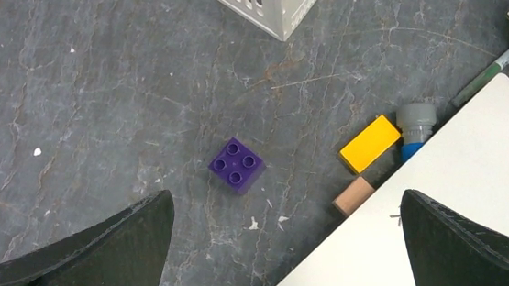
**Question:** Based on this photo, does the small purple brick seen at (237, 164) appear left of the end effector? (yes/no)
**Answer:** Yes.

**Question:** If the gripper's fingertips can go 46 cm, is the yellow brick seen at (381, 134) close enough to reach in a straight line? (yes/no)
**Answer:** Yes.

